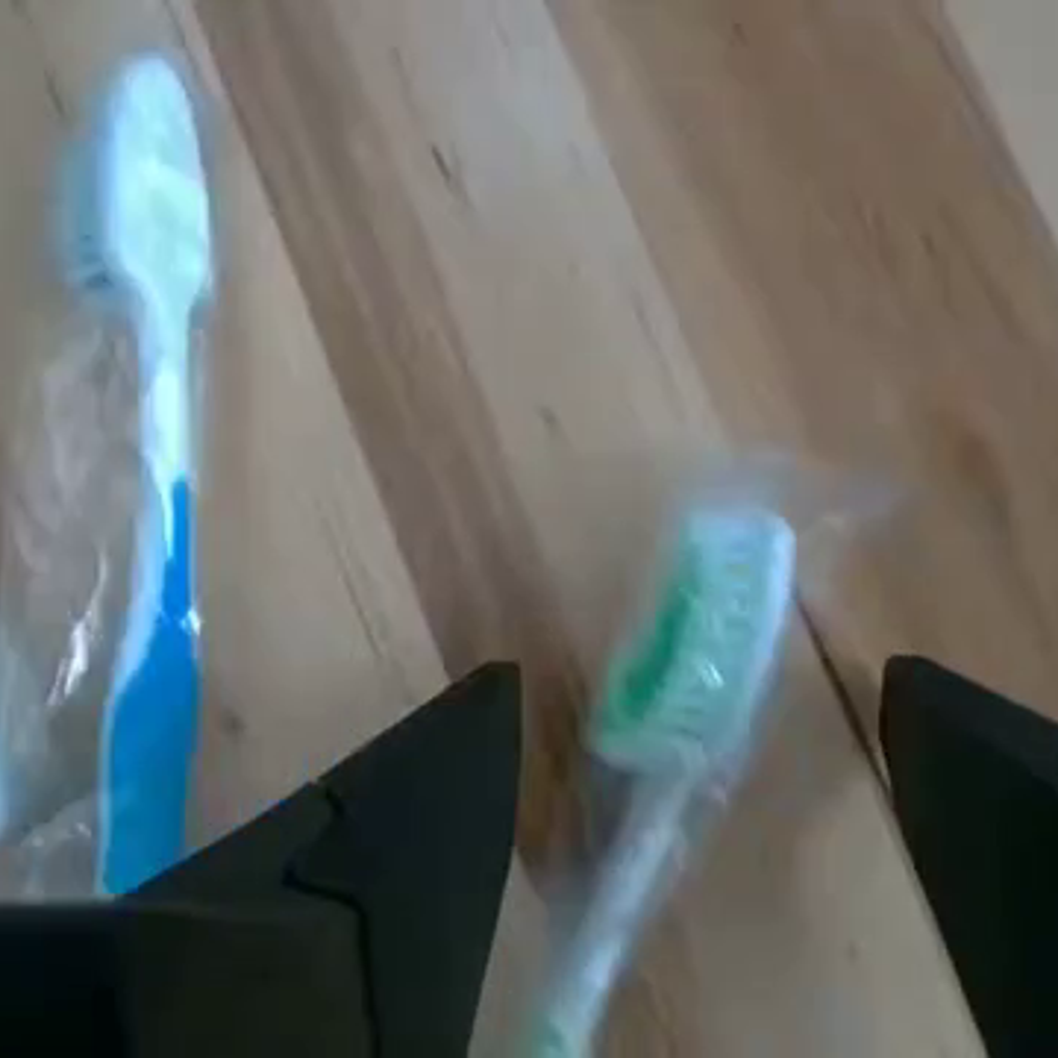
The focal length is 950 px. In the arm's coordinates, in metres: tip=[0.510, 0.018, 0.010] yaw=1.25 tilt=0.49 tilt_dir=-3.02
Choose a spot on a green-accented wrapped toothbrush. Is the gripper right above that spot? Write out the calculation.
Green-accented wrapped toothbrush: pixel (668, 721)
Going straight down, the gripper lands at: (723, 688)
Offset right in the image ~ -0.006 m
Offset up in the image ~ -0.003 m
Image right, in the arm's axes = (cos(yaw), sin(yaw)) = (cos(1.25), sin(1.25)) = (0.315, 0.949)
Image up, in the arm's axes = (-sin(yaw), cos(yaw)) = (-0.949, 0.315)
Move = offset right * image right + offset up * image up = -0.006 * (0.315, 0.949) + (-0.003) * (-0.949, 0.315) = (0.001, -0.007) m
Target = tip + move = (0.510, 0.018) + (0.001, -0.007) = (0.511, 0.011) m
Length of the move = sqrt(0.001**2 + (-0.007)**2) = 0.007 m
Lined up (within 0.02 m)? 0.007 < 0.02, so yes
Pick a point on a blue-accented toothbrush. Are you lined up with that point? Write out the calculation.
Blue-accented toothbrush: pixel (151, 589)
Going straight down, the gripper lands at: (723, 688)
Offset right in the image ~ -0.073 m
Offset up in the image ~ 0.011 m
Image right, in the arm's axes = (cos(yaw), sin(yaw)) = (cos(1.25), sin(1.25)) = (0.315, 0.949)
Image up, in the arm's axes = (-sin(yaw), cos(yaw)) = (-0.949, 0.315)
Move = offset right * image right + offset up * image up = -0.073 * (0.315, 0.949) + 0.011 * (-0.949, 0.315) = (-0.033, -0.066) m
Target = tip + move = (0.510, 0.018) + (-0.033, -0.066) = (0.477, -0.048) m
Length of the move = sqrt((-0.033)**2 + (-0.066)**2) = 0.074 m
Lined up (within 0.02 m)? 0.074 >= 0.02, so no
